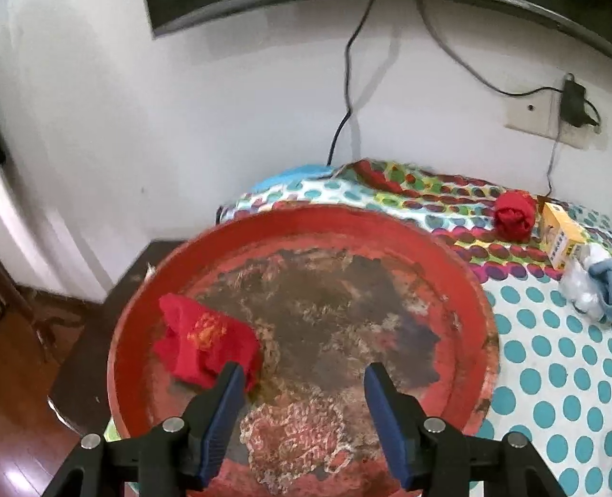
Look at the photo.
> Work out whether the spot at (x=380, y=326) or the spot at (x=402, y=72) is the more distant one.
the spot at (x=402, y=72)
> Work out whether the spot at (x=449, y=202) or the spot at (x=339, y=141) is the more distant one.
the spot at (x=339, y=141)
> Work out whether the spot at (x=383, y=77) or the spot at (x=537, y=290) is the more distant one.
the spot at (x=383, y=77)
